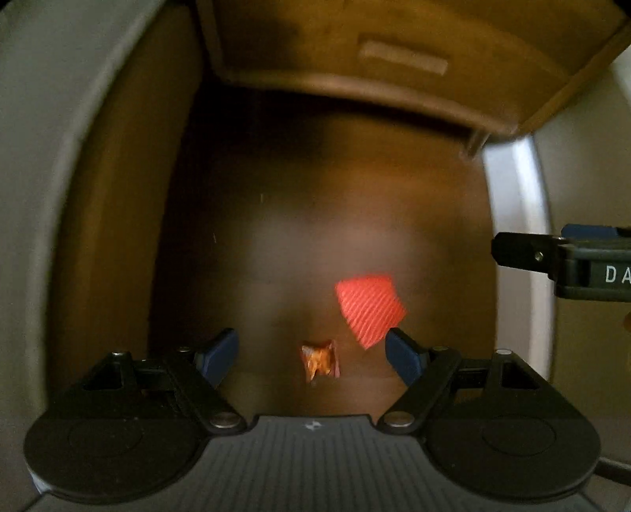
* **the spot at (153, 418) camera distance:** 57 mm
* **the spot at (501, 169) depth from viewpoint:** 488 mm
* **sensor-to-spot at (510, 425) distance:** 51 mm
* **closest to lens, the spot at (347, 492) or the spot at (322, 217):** the spot at (347, 492)
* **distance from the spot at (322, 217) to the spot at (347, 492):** 434 mm
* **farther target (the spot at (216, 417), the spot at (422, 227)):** the spot at (422, 227)
